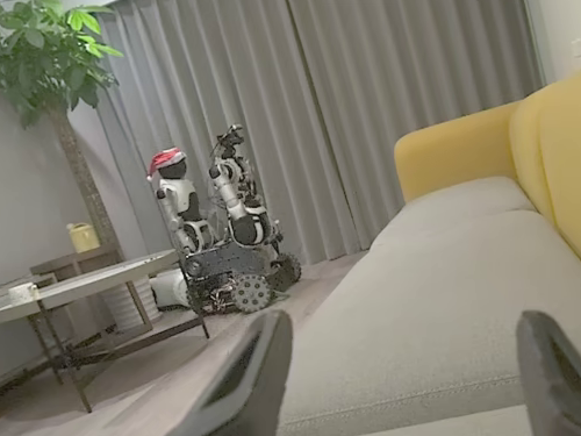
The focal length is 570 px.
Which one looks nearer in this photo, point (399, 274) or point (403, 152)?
point (399, 274)

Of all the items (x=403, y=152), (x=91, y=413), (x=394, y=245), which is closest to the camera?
(x=394, y=245)

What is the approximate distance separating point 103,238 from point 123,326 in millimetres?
547

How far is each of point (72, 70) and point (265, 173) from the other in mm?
1251

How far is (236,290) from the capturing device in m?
3.094

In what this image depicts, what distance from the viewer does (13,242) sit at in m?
3.341

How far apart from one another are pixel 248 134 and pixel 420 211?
81.95 inches

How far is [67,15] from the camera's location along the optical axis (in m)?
3.626

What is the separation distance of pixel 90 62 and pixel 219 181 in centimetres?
111.1

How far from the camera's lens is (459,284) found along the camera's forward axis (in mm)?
952

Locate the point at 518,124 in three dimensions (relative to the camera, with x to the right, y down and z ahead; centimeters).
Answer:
(84.4, -35.1, 206.5)

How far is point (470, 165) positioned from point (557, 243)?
5.647 ft

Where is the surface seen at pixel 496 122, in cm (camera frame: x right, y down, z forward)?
(98.9, -46.4, 269.5)

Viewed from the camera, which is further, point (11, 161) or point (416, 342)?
point (11, 161)

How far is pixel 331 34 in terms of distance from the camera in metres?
3.794

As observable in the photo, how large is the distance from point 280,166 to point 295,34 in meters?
0.846

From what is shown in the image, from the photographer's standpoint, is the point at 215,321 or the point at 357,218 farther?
the point at 357,218

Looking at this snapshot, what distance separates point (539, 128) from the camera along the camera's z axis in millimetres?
1538

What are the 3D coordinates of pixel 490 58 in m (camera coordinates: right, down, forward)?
(1.231, -0.984, 3.487)

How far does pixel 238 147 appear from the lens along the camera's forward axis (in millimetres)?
3268

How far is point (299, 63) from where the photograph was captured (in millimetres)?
3882

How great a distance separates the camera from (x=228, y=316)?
312.9cm

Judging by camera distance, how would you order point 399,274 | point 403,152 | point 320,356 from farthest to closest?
point 403,152, point 399,274, point 320,356
